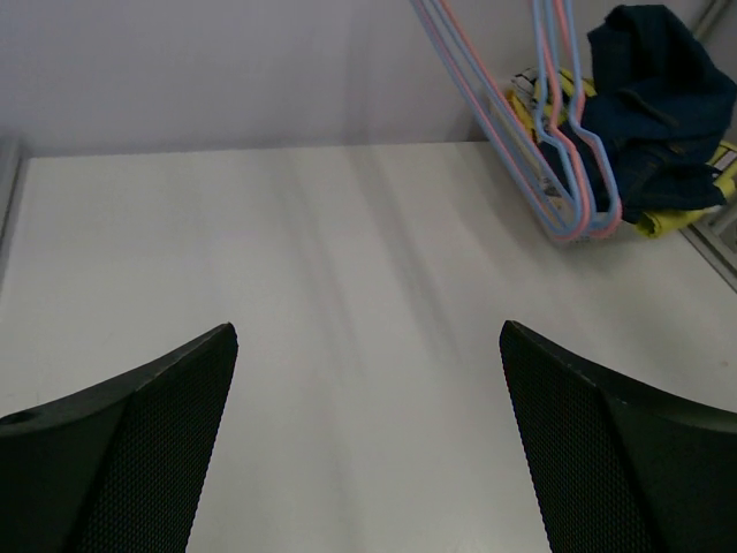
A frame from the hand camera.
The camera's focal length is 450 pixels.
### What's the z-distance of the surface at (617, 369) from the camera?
56.0 centimetres

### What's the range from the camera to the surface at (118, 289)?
53.8 centimetres

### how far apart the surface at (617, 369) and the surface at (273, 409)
42.2 centimetres

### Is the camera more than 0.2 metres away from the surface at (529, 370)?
No

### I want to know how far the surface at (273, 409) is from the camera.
47.3 centimetres

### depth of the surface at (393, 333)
54.9 centimetres

